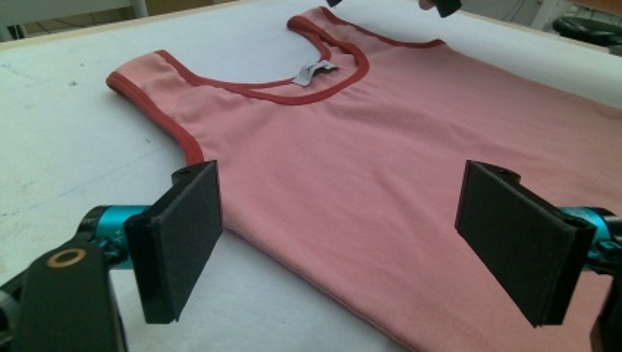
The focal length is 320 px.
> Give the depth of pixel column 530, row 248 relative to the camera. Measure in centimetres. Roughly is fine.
Pixel column 530, row 248 appears at a camera distance of 7 centimeters.
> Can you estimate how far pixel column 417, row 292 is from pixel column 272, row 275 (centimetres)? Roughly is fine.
From pixel column 272, row 275 to pixel column 417, row 292 it is 6 centimeters.
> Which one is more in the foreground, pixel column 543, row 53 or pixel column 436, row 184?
Between pixel column 543, row 53 and pixel column 436, row 184, the lens is nearest to pixel column 436, row 184.
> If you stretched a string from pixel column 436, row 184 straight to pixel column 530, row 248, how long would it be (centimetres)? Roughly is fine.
The actual distance between pixel column 436, row 184 and pixel column 530, row 248 is close to 12 centimeters.
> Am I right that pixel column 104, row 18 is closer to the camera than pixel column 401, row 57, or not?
no
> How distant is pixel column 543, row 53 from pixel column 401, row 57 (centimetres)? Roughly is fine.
The straight-line distance between pixel column 401, row 57 and pixel column 543, row 53 is 22 centimeters.
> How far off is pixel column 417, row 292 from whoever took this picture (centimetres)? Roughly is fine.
Pixel column 417, row 292 has a depth from the camera of 14 centimeters.
